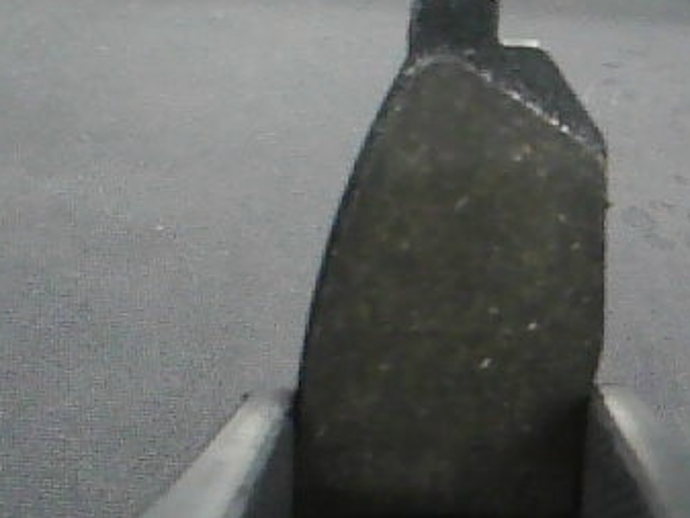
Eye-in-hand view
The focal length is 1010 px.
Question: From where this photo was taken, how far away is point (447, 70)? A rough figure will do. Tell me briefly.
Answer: About 117 mm from the camera.

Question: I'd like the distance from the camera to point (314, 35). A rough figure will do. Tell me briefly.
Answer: I'd say 773 mm.

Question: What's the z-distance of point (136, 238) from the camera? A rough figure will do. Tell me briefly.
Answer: I'd estimate 552 mm.

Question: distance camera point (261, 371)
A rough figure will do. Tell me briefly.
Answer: It's about 469 mm away.

